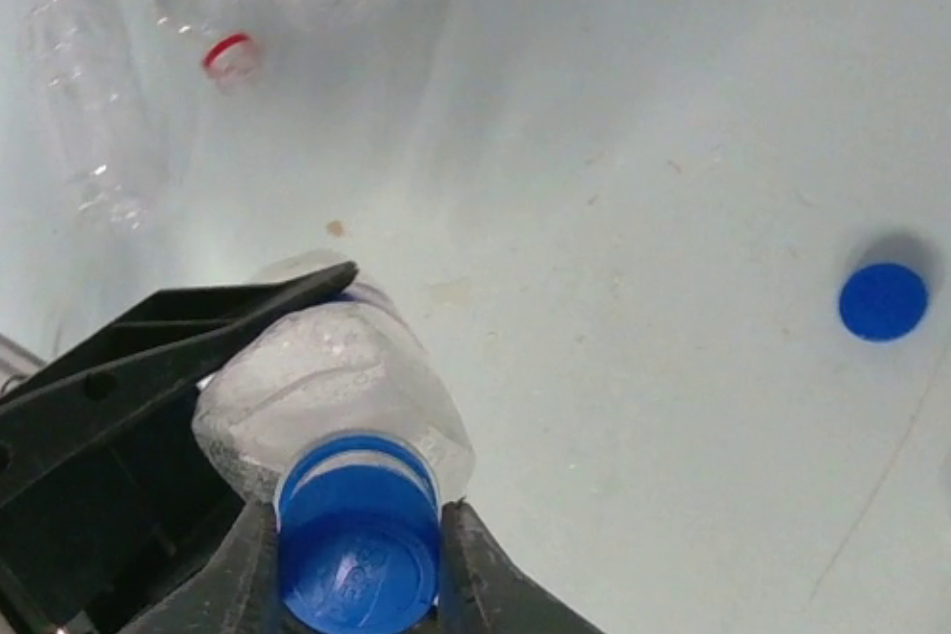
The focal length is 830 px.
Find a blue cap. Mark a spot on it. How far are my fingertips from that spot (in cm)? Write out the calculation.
Where the fingertips would meet: pixel (366, 519), depth: about 14.9 cm
Blue cap: pixel (886, 292), depth: about 31.0 cm
Ahead = object depth - fingertip depth = 31.0 - 14.9 = 16.1 cm
Right of the fingertips: about 19.6 cm
Down from the fingertips: about -6.6 cm
Distance = sqrt(ahead^2 + right^2 + down^2) = sqrt(16.1^2 + 19.6^2 + (-6.6)^2) = 26.2 cm
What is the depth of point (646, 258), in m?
0.365
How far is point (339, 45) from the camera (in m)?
0.438
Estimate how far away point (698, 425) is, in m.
0.361
